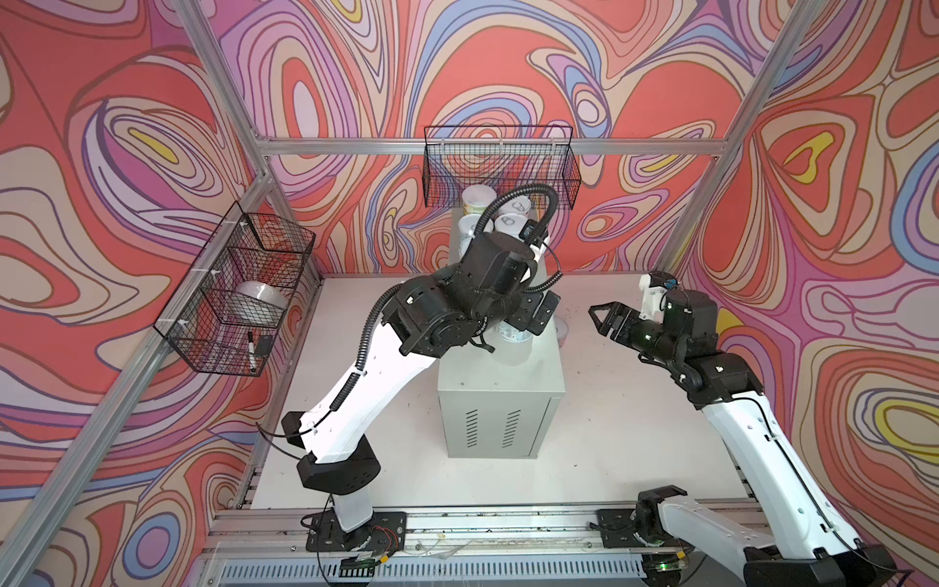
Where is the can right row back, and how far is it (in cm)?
(562, 327), 102.5 cm
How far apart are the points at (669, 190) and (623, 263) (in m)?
0.291
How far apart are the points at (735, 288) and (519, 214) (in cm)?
60.7
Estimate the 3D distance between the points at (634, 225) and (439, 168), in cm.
64.0
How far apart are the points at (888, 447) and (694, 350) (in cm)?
38.1
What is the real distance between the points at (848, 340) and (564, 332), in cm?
56.1
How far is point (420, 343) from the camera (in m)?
0.371
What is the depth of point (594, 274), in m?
1.285
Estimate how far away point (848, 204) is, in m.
0.638
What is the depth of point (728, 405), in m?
0.462
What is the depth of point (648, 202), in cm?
107.9
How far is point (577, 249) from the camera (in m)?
1.209
